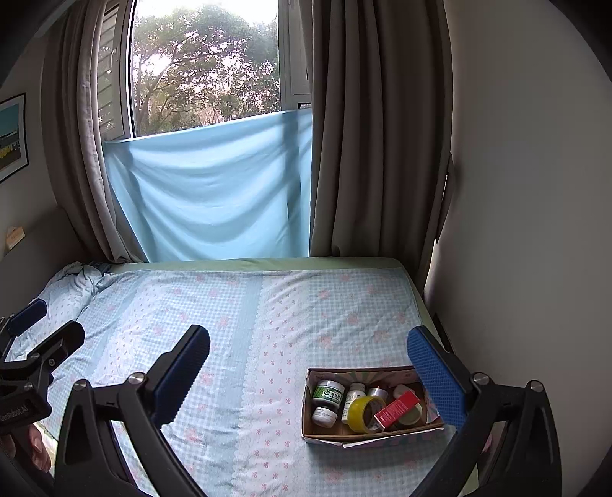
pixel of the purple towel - purple towel not found
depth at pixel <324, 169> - 85.9 cm
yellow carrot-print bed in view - no
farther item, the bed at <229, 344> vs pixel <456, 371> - the bed at <229, 344>
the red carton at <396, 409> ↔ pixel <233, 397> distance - 41.8 cm
